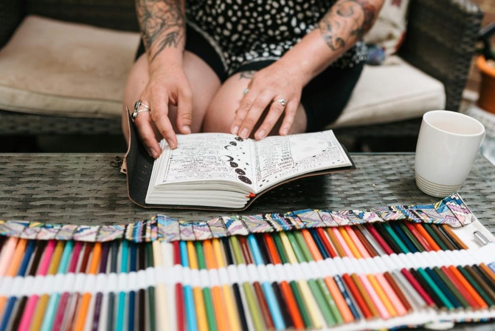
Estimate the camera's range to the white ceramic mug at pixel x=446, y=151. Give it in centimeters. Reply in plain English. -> Measured from the camera, the white ceramic mug at pixel x=446, y=151 is 84.7 cm away.
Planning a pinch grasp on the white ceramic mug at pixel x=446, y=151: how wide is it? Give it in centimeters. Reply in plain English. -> Measured across, the white ceramic mug at pixel x=446, y=151 comes to 8.1 cm.
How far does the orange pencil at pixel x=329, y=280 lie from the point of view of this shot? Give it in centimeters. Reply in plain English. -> The estimated depth of the orange pencil at pixel x=329, y=280 from the camera is 71.9 cm.
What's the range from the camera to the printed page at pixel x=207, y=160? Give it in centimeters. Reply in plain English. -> The printed page at pixel x=207, y=160 is at a depth of 85.6 cm.
